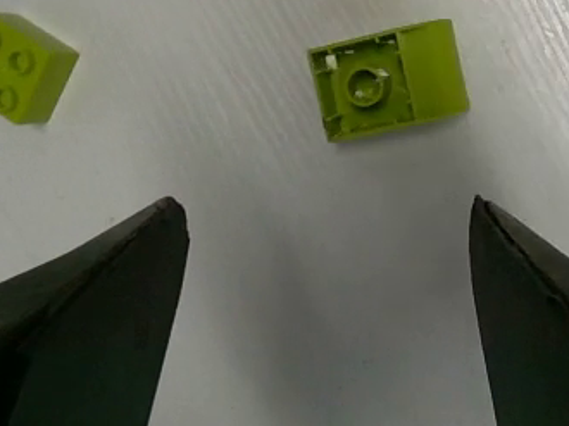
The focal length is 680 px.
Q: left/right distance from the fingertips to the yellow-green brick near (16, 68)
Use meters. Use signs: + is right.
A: -0.120
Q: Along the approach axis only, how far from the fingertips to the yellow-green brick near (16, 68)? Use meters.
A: 0.096
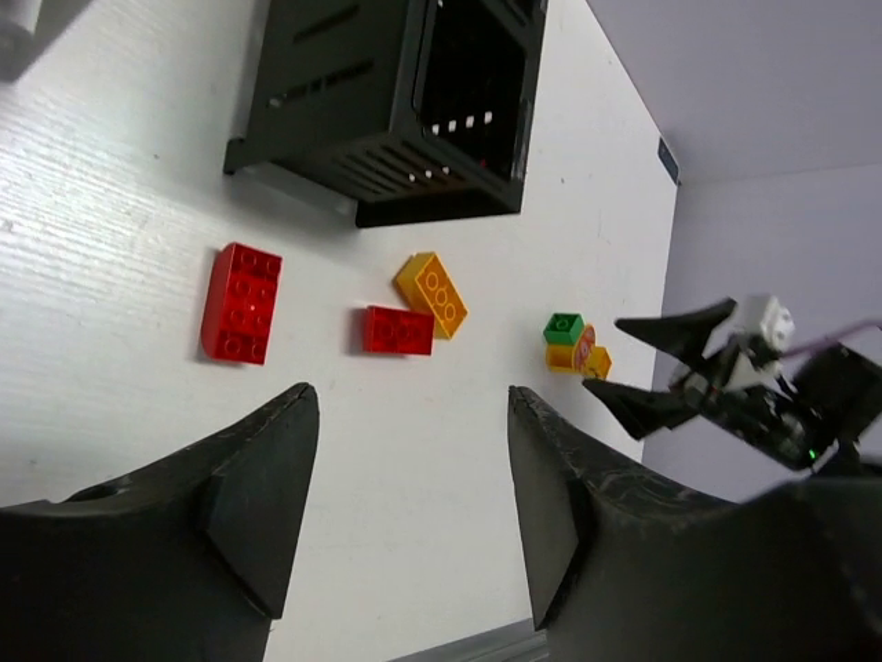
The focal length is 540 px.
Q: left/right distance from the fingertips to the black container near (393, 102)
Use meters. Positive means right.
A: -0.011
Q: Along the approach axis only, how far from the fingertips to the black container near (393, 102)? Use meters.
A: 0.131
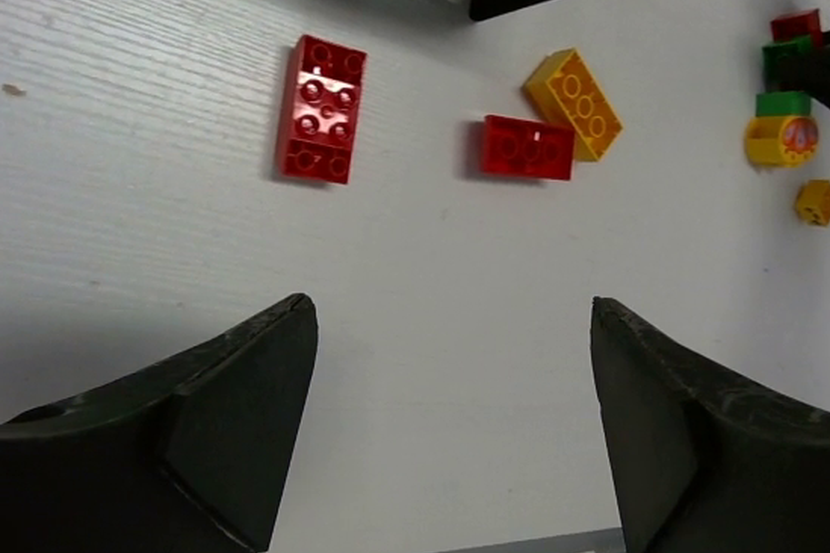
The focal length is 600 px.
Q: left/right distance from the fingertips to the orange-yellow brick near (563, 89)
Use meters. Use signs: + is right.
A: 0.057
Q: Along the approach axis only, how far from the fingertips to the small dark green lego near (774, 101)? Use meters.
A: 0.320
